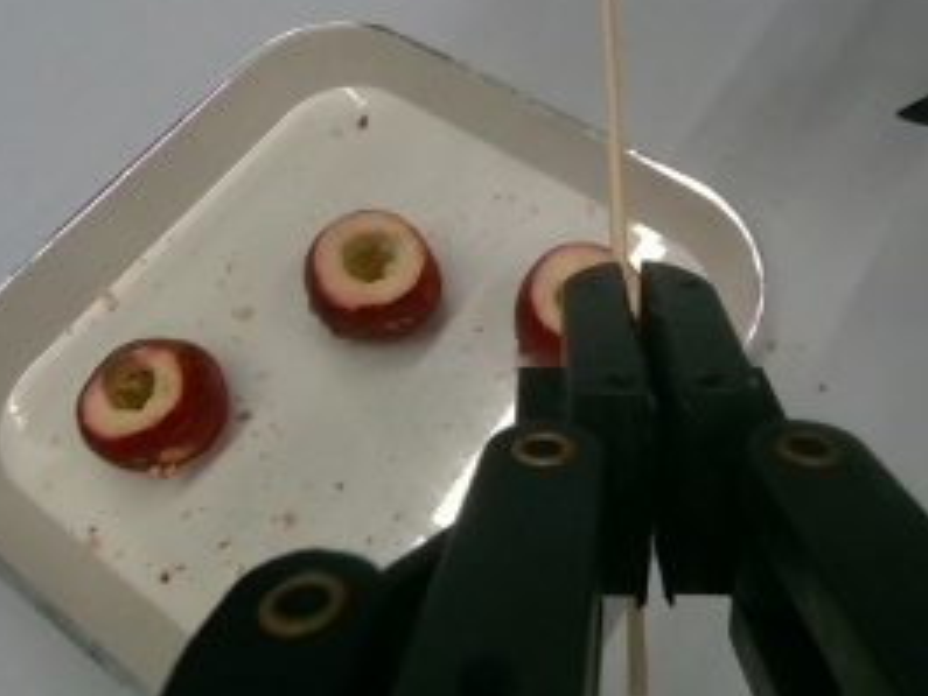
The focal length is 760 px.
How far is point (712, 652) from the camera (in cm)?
15.2
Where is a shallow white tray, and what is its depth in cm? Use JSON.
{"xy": [348, 120], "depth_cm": 21.3}
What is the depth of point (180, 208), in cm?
19.9
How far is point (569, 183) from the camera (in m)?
0.20
